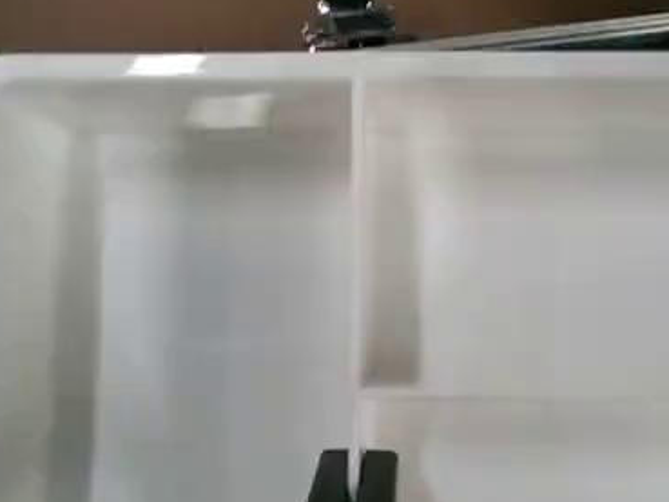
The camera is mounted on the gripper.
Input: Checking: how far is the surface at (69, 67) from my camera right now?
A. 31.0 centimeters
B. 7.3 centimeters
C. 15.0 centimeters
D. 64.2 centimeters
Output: C.
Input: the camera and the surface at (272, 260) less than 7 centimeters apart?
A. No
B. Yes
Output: A.
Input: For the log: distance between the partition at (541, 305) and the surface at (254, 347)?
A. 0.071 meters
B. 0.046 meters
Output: A.
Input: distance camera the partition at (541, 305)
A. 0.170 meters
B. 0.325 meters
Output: A.
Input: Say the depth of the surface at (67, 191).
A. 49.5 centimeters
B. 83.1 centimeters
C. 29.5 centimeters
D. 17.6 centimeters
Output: D.
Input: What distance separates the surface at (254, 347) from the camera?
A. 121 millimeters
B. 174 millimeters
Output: B.
